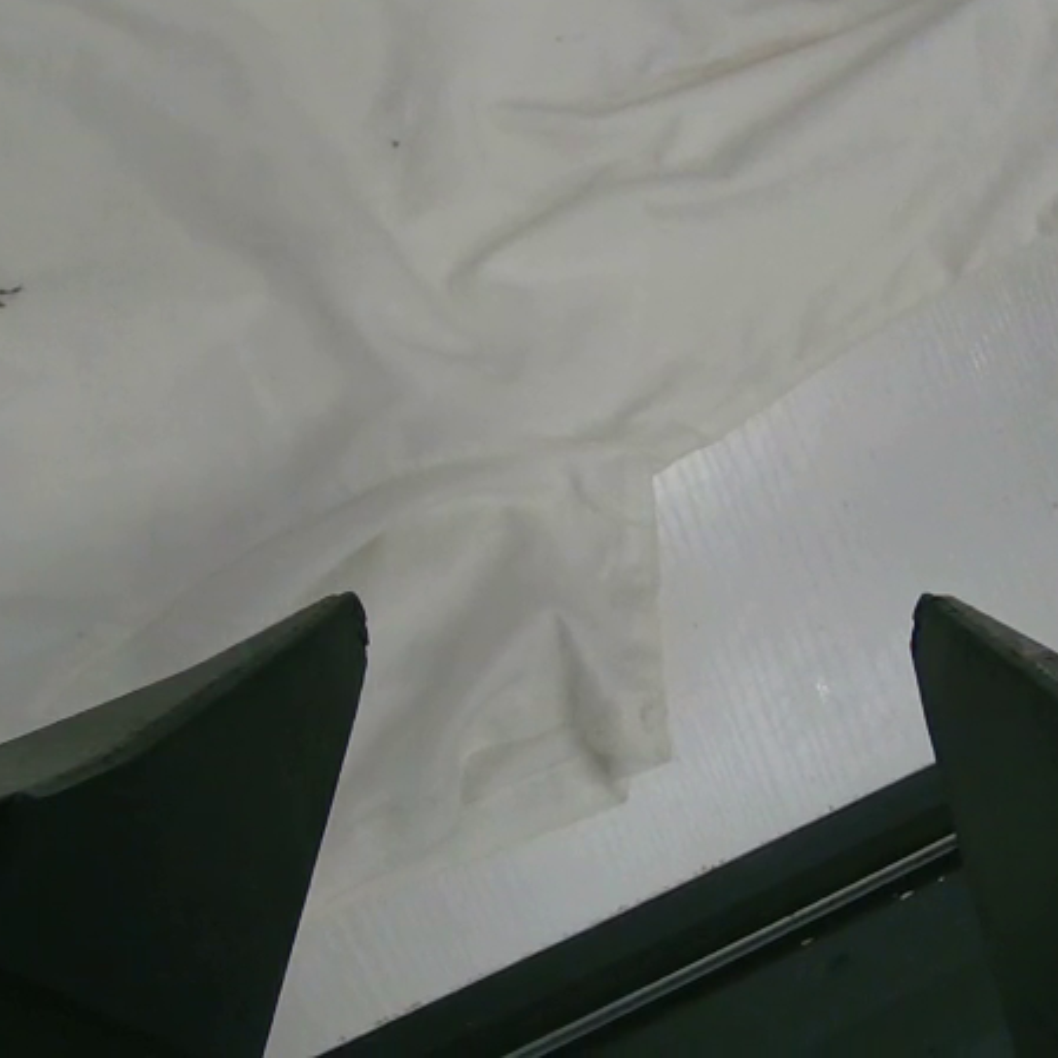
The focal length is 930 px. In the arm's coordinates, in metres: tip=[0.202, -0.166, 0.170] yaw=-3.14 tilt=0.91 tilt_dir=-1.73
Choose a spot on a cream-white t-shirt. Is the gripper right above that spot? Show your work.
Cream-white t-shirt: at (359, 281)
Where the gripper would land: (543, 563)
Error right in the picture: about -0.059 m
Error up in the picture: about 0.089 m
Picture right, in the arm's axes = (cos(yaw), sin(yaw)) = (cos(-3.14), sin(-3.14)) = (-1.000, -0.002)
Picture up, in the arm's axes = (-sin(yaw), cos(yaw)) = (0.002, -1.000)
Move = error right * picture right + error up * picture up = -0.059 * (-1.000, -0.002) + 0.089 * (0.002, -1.000) = (0.059, -0.089) m
Target = tip + move = (0.202, -0.166) + (0.059, -0.089) = (0.261, -0.255) m
Length of the move = sqrt(0.059^2 + (-0.089)^2) = 0.107 m
Lined up (within 0.02 m)? 0.107 >= 0.02, so no
